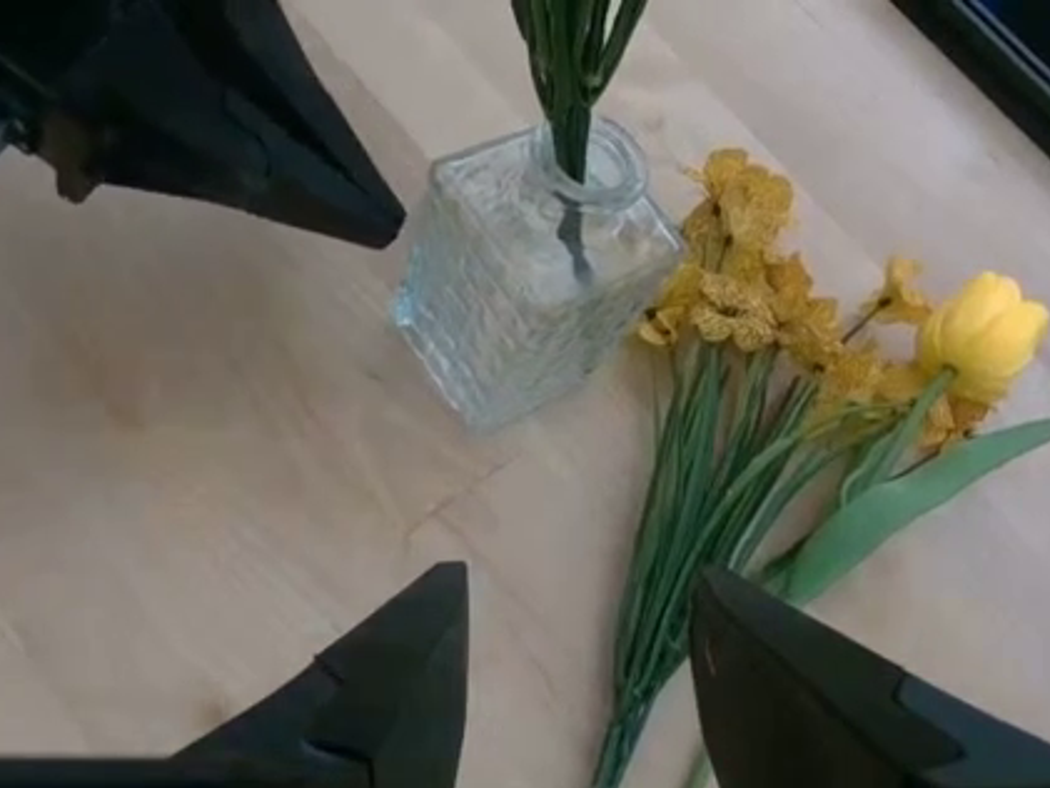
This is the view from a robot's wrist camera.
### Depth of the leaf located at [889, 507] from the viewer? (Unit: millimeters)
Around 258 millimeters.

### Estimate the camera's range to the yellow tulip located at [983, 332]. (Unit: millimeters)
282 millimeters or so.

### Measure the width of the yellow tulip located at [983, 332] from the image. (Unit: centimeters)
3.5 centimeters, roughly.

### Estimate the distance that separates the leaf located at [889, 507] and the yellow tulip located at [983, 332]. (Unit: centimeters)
Roughly 7.9 centimeters.

